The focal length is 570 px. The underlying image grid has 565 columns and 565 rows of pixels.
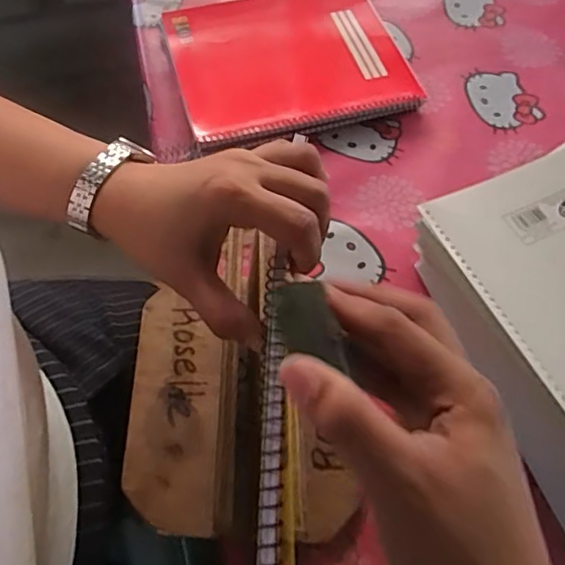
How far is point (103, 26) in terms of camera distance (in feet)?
3.817

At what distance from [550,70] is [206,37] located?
398 mm

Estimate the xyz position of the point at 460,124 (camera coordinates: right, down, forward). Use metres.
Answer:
(0.189, -0.176, 0.612)

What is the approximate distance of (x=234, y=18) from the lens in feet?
2.046

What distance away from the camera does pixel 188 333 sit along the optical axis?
19.31 inches

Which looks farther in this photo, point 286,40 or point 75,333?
point 286,40

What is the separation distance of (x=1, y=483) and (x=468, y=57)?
2.057ft

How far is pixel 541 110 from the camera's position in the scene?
62.2 cm

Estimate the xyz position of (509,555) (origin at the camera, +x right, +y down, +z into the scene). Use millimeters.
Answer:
(74, 85, 229)

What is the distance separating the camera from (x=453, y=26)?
66.8 cm

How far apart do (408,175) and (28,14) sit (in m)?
1.000

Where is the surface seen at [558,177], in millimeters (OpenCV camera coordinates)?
(223, -93, 484)

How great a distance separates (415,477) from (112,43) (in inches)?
46.96

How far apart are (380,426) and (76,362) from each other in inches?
12.25

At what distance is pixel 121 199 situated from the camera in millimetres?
307

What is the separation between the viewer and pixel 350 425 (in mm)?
229

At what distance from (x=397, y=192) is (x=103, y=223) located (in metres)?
0.338

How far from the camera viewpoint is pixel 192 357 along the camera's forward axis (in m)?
0.484

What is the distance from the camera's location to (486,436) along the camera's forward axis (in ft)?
0.791
